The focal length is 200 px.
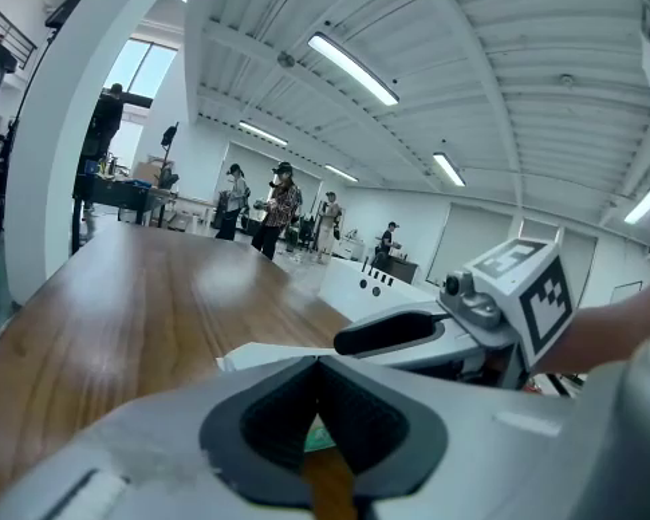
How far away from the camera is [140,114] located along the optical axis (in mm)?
3318

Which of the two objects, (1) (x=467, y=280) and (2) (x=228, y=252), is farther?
(2) (x=228, y=252)

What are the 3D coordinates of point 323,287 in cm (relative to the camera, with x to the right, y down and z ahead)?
(-1.7, 39.0, 283.9)

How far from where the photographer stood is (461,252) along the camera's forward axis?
413.5 centimetres

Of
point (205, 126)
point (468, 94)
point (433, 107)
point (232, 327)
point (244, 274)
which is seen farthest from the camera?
point (205, 126)

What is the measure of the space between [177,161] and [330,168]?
13.185 ft

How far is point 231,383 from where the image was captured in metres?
0.070

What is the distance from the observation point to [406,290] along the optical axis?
7.081 ft

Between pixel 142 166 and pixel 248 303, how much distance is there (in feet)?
19.359

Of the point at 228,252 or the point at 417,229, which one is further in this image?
the point at 417,229

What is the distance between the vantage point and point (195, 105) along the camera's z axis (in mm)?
3144

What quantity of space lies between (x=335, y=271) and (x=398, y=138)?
2.691 meters

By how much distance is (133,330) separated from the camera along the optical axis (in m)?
0.195

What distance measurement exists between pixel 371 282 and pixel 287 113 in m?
3.550

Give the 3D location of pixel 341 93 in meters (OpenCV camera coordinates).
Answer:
(0.265, -2.359, 2.357)

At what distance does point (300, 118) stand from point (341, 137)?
927 millimetres

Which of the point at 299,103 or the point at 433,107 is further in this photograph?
the point at 299,103

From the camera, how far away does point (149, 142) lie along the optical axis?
3.641m

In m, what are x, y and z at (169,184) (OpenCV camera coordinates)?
(-1.943, -0.948, 2.026)

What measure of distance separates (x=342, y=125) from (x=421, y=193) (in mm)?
2552

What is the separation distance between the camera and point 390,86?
6.585 ft

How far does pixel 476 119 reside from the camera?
198.3 cm

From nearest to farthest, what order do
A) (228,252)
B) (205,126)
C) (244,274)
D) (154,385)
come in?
(154,385)
(244,274)
(228,252)
(205,126)
